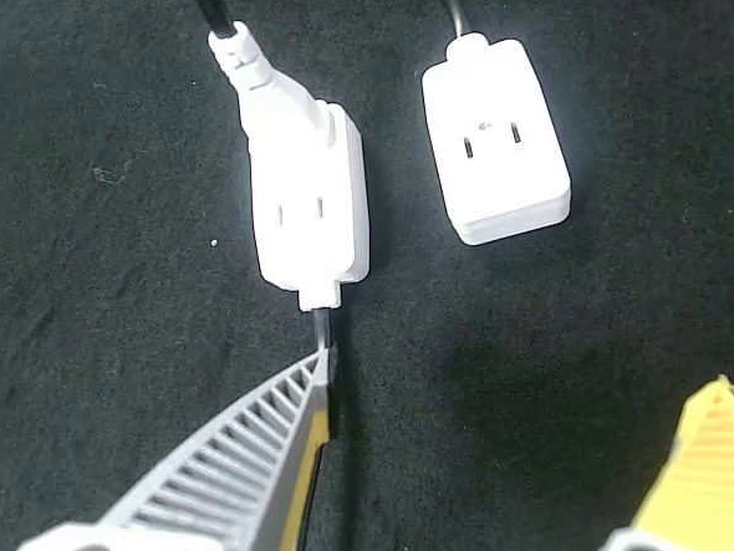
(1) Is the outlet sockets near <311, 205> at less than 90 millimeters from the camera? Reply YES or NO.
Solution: NO
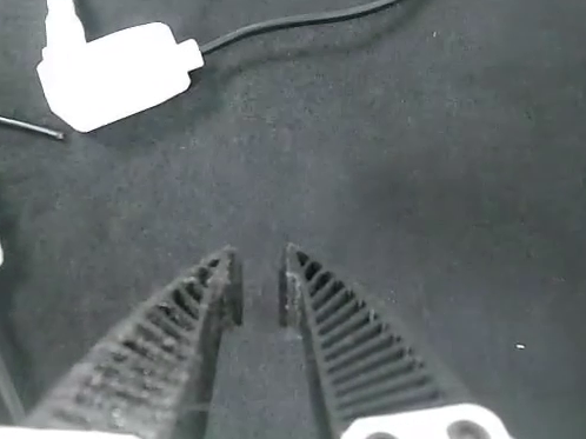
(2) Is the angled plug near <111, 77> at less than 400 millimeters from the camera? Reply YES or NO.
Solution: YES
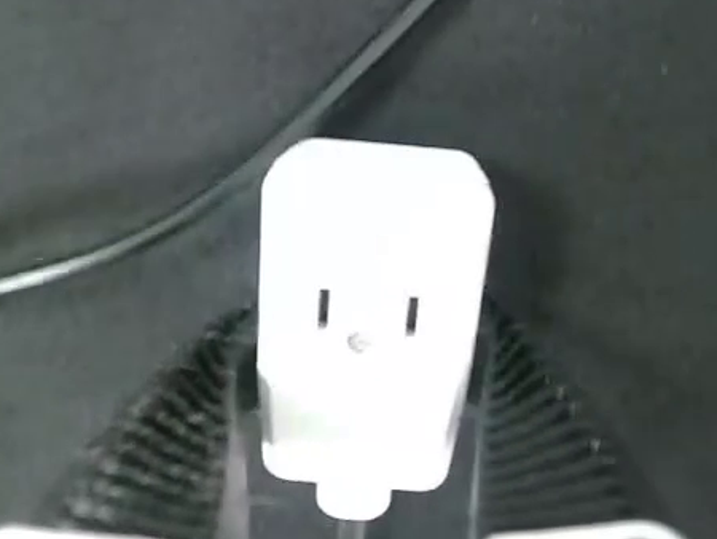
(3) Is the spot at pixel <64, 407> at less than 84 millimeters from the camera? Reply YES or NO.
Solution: NO
